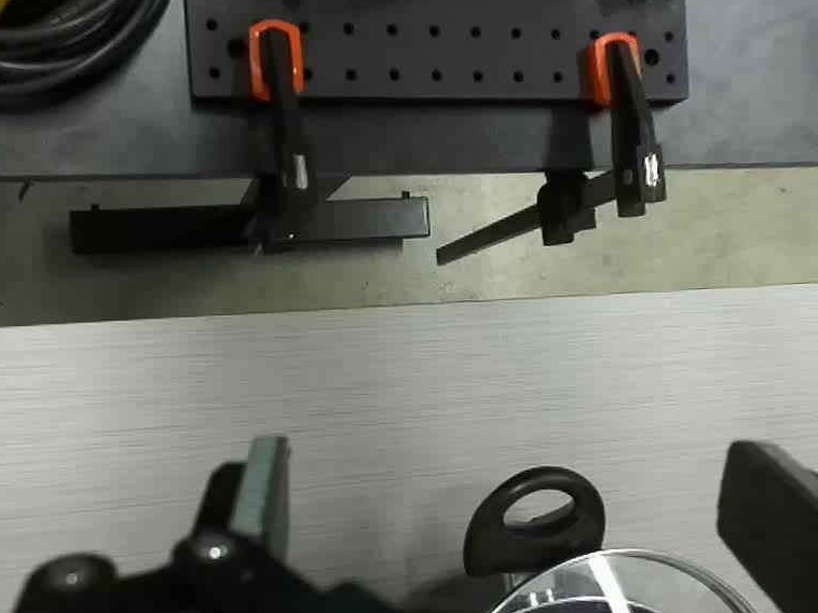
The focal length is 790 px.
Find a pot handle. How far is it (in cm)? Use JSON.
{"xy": [536, 548], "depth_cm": 45.4}
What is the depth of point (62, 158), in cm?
47.6
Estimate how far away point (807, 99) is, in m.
0.594
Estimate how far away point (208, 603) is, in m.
0.106
